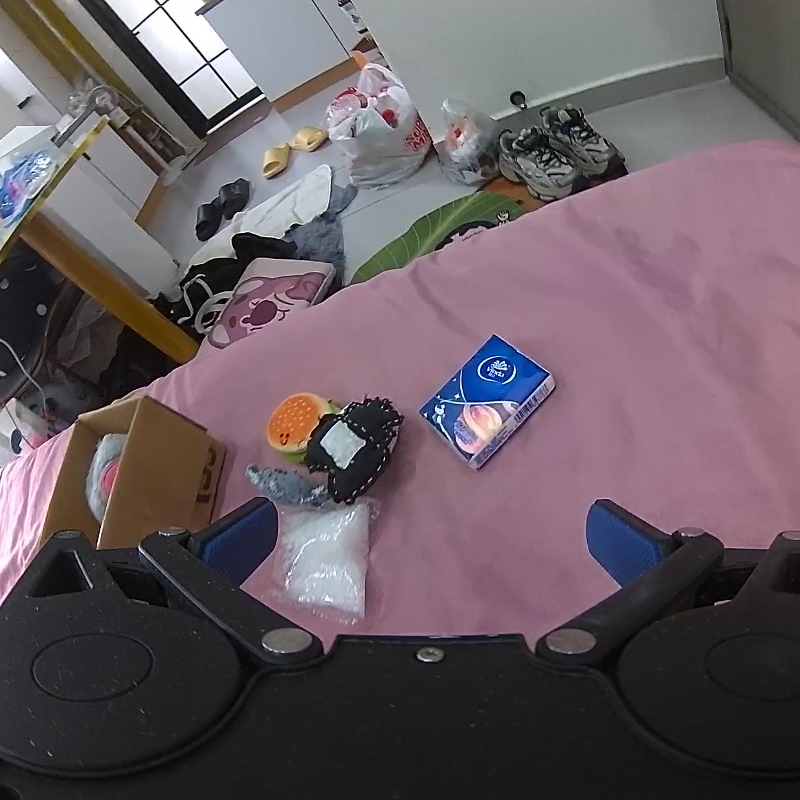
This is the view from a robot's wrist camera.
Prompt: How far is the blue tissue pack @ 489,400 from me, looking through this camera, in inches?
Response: I'd estimate 11.1 inches.

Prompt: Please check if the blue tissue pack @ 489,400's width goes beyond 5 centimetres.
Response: yes

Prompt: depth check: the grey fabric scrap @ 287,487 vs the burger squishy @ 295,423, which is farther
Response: The more distant is the burger squishy.

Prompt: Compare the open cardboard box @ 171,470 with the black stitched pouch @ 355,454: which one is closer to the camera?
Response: That would be the black stitched pouch.

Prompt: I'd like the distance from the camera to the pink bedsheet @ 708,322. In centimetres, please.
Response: Somewhere near 25.0 centimetres.

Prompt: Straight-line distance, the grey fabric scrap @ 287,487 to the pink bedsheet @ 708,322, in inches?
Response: Just about 10.8 inches.

